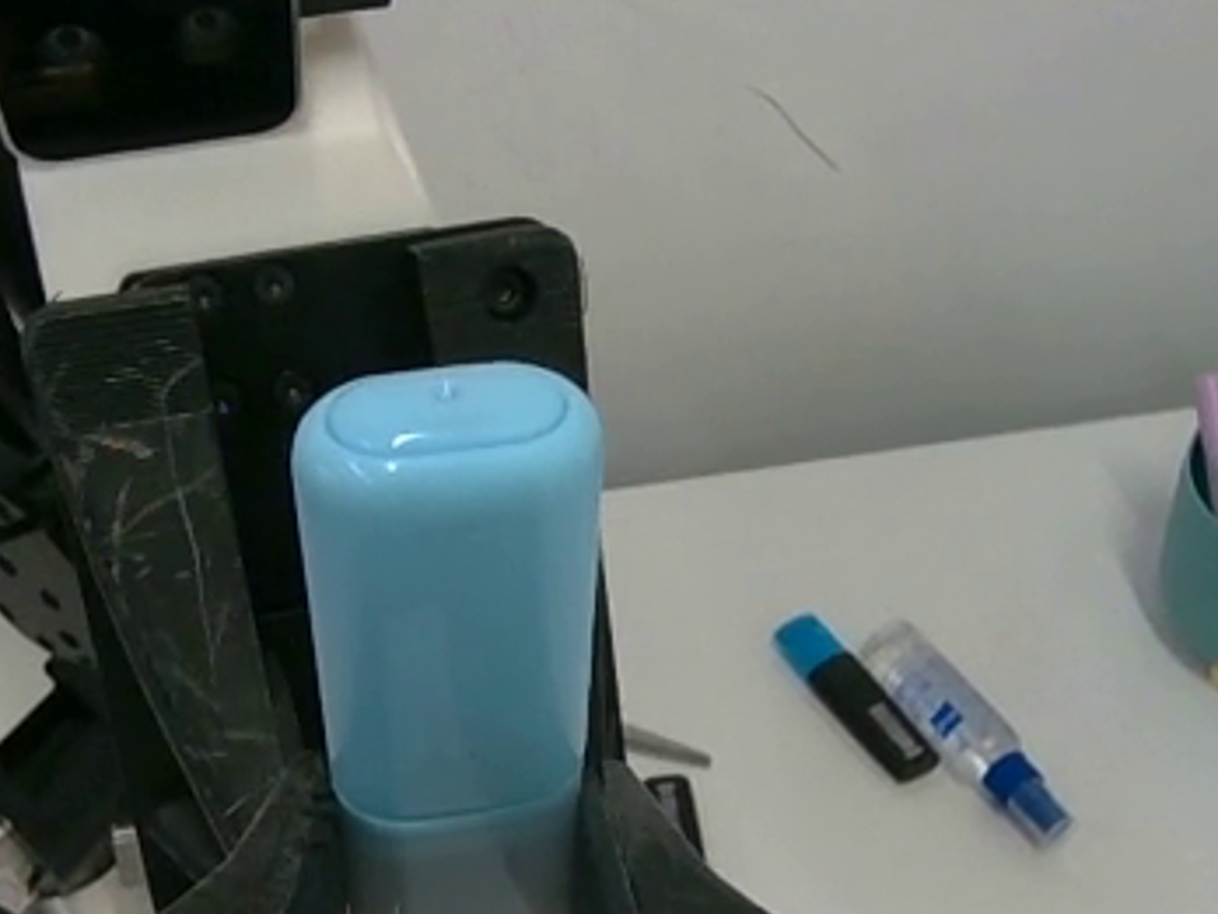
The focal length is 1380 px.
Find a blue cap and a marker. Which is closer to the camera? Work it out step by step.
Blue cap: pixel (1013, 782), depth ≈ 60.3 cm
Marker: pixel (810, 649), depth ≈ 68.5 cm
Compare the depths: 60.3 < 68.5
Closer: blue cap
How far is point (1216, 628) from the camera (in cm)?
62.9
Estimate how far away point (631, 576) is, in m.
0.759
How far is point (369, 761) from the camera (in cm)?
11.5
